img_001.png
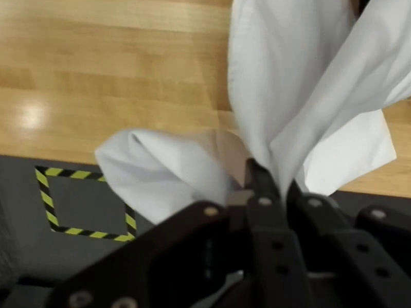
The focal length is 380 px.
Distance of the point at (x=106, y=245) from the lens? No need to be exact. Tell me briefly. Roughly 199 centimeters.
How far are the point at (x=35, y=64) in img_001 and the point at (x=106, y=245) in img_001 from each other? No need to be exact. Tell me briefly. Roughly 172 centimeters in a straight line.
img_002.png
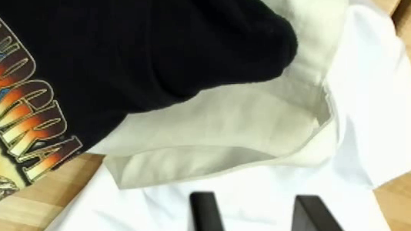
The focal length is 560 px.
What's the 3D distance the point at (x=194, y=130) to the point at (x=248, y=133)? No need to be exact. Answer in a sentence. I get 4 centimeters.
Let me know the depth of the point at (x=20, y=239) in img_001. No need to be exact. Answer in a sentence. I'd estimate 204 centimeters.
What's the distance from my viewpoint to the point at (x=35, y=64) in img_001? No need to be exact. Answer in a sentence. That's 40 centimeters.
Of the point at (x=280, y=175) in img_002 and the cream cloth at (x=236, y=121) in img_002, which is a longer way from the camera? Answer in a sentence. The point at (x=280, y=175) in img_002 is farther.
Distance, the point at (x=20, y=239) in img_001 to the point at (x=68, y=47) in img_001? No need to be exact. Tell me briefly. Looks like 195 centimeters.
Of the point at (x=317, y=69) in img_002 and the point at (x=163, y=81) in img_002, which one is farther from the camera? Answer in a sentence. The more distant is the point at (x=317, y=69) in img_002.
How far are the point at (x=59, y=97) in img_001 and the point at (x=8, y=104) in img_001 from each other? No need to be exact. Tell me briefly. Estimated: 6 centimeters.
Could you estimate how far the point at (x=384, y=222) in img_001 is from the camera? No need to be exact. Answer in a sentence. The camera is 12 centimeters from the point at (x=384, y=222) in img_001.
